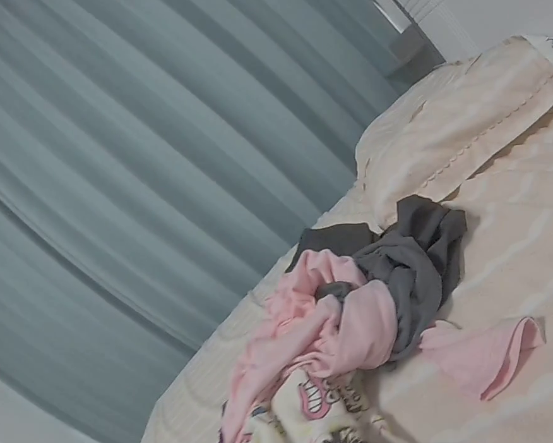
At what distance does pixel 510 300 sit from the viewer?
0.23 metres

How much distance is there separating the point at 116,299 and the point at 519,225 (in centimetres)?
186.7

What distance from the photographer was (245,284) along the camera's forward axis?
5.225 ft

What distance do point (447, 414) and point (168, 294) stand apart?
64.47 inches

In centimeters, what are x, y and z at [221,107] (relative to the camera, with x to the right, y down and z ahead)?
(-22.6, -44.9, 136.6)

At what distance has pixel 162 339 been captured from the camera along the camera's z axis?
1.78 metres

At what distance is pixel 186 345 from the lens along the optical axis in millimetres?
1767

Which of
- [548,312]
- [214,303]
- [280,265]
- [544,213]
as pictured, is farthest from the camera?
[214,303]

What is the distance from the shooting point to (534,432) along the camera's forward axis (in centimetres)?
12.9

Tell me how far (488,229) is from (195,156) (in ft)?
4.21

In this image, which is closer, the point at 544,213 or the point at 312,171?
the point at 544,213

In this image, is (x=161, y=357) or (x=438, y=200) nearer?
(x=438, y=200)

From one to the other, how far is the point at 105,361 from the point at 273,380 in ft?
6.64

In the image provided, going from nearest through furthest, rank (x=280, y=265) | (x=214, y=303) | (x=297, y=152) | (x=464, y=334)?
(x=464, y=334) → (x=280, y=265) → (x=297, y=152) → (x=214, y=303)

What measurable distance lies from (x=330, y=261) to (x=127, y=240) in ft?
4.78

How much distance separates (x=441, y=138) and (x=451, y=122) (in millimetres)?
31

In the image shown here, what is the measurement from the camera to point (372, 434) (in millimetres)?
232

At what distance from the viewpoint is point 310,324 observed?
0.32 m

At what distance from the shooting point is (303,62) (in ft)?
4.34

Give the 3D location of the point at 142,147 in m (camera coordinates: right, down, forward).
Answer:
(-0.572, -0.323, 1.462)

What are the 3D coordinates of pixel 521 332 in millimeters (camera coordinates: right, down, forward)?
(174, 73, 181)

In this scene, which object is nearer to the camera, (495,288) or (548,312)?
(548,312)

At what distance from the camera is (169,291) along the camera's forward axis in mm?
1669
